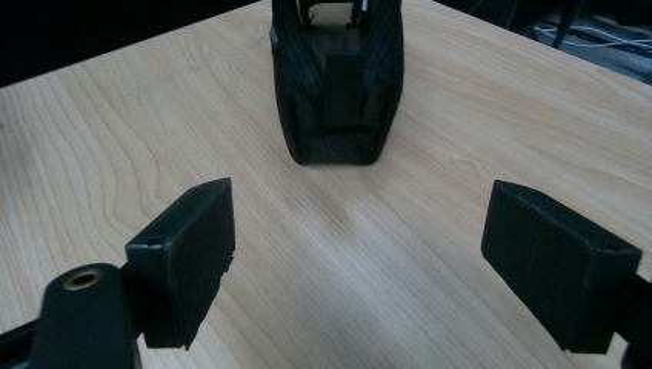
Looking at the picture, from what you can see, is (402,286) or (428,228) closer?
(402,286)

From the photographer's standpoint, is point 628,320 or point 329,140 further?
point 329,140

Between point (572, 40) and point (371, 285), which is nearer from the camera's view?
point (371, 285)

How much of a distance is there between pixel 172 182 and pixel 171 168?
13mm

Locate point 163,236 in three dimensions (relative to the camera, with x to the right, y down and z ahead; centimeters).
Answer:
(-3.2, 1.0, 6.6)

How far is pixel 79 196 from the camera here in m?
0.206

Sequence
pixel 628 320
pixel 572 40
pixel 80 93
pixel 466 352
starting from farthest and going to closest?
pixel 572 40
pixel 80 93
pixel 466 352
pixel 628 320

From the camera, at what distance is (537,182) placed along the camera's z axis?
0.210 m

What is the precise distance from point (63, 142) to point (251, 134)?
0.135 metres

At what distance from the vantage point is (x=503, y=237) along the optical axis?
90 mm

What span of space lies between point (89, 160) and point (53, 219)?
48 mm

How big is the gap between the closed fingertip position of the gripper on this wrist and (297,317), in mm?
76

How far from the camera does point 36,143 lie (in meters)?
0.237

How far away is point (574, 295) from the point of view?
6.8 cm

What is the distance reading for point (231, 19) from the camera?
35.9 centimetres

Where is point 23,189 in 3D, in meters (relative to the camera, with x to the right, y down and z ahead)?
(-0.191, 0.004, 0.210)

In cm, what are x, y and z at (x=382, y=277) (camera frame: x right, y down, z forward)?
(2.9, 4.8, 17.0)

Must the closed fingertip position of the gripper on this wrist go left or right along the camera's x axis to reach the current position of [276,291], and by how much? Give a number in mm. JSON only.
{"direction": "left", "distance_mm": 33}

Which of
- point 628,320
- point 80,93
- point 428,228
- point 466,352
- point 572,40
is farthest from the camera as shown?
point 572,40

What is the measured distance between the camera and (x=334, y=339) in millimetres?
152

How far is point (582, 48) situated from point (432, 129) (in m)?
1.639

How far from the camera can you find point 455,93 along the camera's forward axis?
271mm

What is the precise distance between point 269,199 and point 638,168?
24.0 centimetres

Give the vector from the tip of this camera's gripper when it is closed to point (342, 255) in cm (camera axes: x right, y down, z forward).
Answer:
(0.0, 3.2, 6.6)

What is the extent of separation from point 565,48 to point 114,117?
1.736 metres

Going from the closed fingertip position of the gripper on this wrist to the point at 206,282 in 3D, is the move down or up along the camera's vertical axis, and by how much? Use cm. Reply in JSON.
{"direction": "down", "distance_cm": 1.7}

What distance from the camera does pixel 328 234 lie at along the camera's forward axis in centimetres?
18.7
